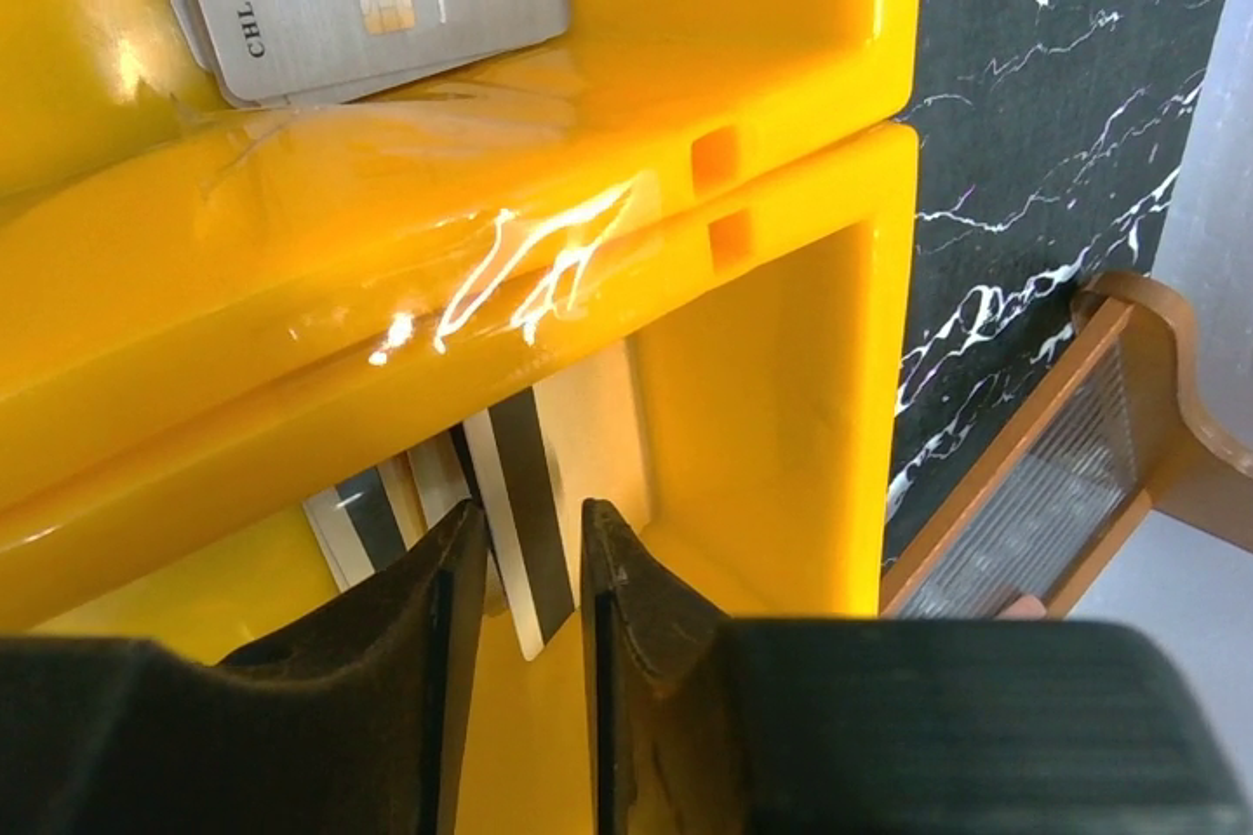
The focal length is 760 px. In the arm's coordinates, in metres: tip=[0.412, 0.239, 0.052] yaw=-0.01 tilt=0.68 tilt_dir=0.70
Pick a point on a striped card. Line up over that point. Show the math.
Striped card: pixel (517, 470)
Where the gripper would land: (503, 490)
Offset right in the picture: about 0.004 m
Offset up in the picture: about 0.003 m
Picture right, in the arm's axes = (cos(yaw), sin(yaw)) = (cos(-0.01), sin(-0.01)) = (1.000, -0.010)
Picture up, in the arm's axes = (-sin(yaw), cos(yaw)) = (0.010, 1.000)
Move = offset right * picture right + offset up * picture up = 0.004 * (1.000, -0.010) + 0.003 * (0.010, 1.000) = (0.004, 0.003) m
Target = tip + move = (0.412, 0.239) + (0.004, 0.003) = (0.416, 0.242) m
Distance to move = sqrt(0.004^2 + 0.003^2) = 0.005 m
Lined up before the move (within 0.02 m)? 0.005 < 0.02, so yes
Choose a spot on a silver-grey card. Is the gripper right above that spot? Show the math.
Silver-grey card: pixel (369, 35)
Where the gripper would land: (503, 490)
Offset right in the picture: about -0.016 m
Offset up in the picture: about 0.085 m
Picture right, in the arm's axes = (cos(yaw), sin(yaw)) = (cos(-0.01), sin(-0.01)) = (1.000, -0.010)
Picture up, in the arm's axes = (-sin(yaw), cos(yaw)) = (0.010, 1.000)
Move = offset right * picture right + offset up * picture up = -0.016 * (1.000, -0.010) + 0.085 * (0.010, 1.000) = (-0.015, 0.085) m
Target = tip + move = (0.412, 0.239) + (-0.015, 0.085) = (0.397, 0.324) m
Distance to move = sqrt((-0.015)^2 + 0.085^2) = 0.086 m
Lined up (within 0.02 m)? 0.086 >= 0.02, so no
